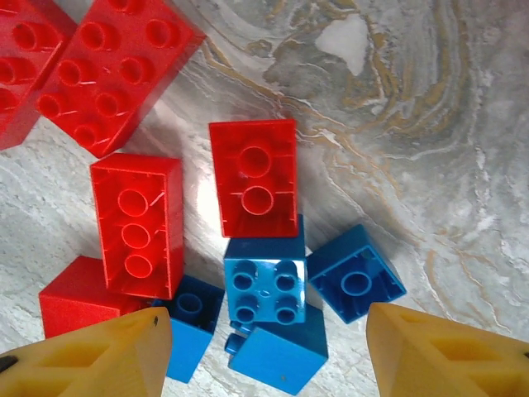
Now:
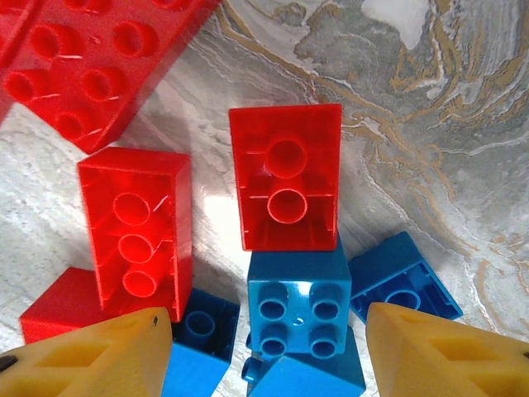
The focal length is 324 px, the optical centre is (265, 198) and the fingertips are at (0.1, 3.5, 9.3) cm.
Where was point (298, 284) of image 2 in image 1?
[265, 262]
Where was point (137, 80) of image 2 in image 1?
[139, 100]
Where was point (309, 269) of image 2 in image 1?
[274, 250]
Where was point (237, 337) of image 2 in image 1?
[221, 317]
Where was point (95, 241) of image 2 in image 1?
[102, 228]
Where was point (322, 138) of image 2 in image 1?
[283, 146]
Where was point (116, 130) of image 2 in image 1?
[122, 139]
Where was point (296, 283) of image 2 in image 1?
[263, 261]
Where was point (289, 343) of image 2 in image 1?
[259, 313]
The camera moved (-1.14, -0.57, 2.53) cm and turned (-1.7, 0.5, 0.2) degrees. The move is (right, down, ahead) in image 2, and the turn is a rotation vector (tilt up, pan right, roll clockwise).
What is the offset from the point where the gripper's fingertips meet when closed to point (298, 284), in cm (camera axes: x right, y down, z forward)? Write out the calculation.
Match in image 1: (265, 262)
Lens distortion: small
Without the rotation = (265, 262) rotated by (1.7, -0.5, -0.2) degrees = (262, 252)
Shift in x = 262 - 298 = -36 px
Pixels from centre = 262 - 265 = -3 px
Depth = (focal length * move right - pixels from centre * move ahead) / shift = (324 * (-1.14) - (-3) * 2.53) / (-36) = (-369.36 - (-7.59)) / (-36) = -361.77 / (-36) = 10.0 cm
Right of the camera = (x - centre x) * depth / focal length = (298 - 265) * 10.0 / 324 = 1.0 cm
Down from the camera = (y - centre y) * depth / focal length = (284 - 198) * 10.0 / 324 = 2.7 cm
From the fingertips = (right, down, depth) - fingertips = (1.0, 2.7, 10.0) - (0.1, 3.5, 9.3) = (0.9, -0.8, 0.7) cm
Would closing now pinch that exact spot? maybe
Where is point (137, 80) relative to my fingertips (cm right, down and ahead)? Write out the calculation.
Match in image 1: (139, 100)
Lens distortion: small
Without the rotation = (139, 100) rotated by (1.7, -0.5, -0.2) degrees = (134, 90)
Shift in y = 90 - 80 = 10 px
Pixels from centre = 90 - 198 = -108 px
Depth = (focal length * move down - pixels from centre * move ahead) / shift = (324 * (-0.57) - (-108) * 2.53) / 10 = (-184.68 - (-273.24)) / 10 = 88.56 / 10 = 8.9 cm
Right of the camera = (x - centre x) * depth / focal length = (137 - 265) * 8.9 / 324 = -3.5 cm
Down from the camera = (y - centre y) * depth / focal length = (80 - 198) * 8.9 / 324 = -3.2 cm
From the fingertips = (right, down, depth) - fingertips = (-3.5, -3.2, 8.9) - (0.1, 3.5, 9.3) = (-3.6, -6.7, -0.4) cm
Would closing now pinch that exact spot? no
